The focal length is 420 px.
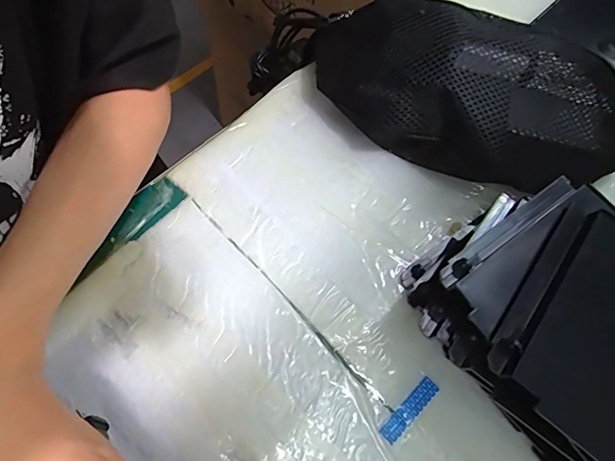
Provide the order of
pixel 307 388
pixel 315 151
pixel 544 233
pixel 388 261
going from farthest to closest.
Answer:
1. pixel 315 151
2. pixel 388 261
3. pixel 307 388
4. pixel 544 233

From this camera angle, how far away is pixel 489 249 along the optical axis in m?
0.261

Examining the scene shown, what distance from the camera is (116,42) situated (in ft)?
0.847

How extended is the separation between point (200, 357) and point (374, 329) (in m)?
0.124

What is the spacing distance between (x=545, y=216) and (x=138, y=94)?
275 mm

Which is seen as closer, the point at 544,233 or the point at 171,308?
the point at 544,233

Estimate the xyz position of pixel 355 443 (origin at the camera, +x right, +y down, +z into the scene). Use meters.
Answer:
(0.031, 0.137, 0.280)

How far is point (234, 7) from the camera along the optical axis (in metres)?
0.696

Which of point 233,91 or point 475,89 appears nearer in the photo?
point 475,89

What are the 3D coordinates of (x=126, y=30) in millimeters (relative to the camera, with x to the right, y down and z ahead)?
(-114, -126, 256)

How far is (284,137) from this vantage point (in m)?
0.374

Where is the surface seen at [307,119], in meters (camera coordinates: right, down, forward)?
(0.000, -0.102, 0.381)

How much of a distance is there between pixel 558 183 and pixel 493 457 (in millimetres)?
182

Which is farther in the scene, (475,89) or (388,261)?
(388,261)

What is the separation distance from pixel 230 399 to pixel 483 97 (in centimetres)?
26.9

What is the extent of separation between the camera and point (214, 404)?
286 millimetres

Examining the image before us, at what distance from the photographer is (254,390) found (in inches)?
11.38

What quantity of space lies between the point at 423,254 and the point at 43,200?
0.260m

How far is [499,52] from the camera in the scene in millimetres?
305

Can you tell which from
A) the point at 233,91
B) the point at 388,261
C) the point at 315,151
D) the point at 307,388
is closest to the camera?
the point at 307,388

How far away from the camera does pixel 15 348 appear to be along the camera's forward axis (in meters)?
0.170

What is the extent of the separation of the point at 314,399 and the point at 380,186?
17.3 cm

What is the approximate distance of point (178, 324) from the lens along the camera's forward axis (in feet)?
0.991
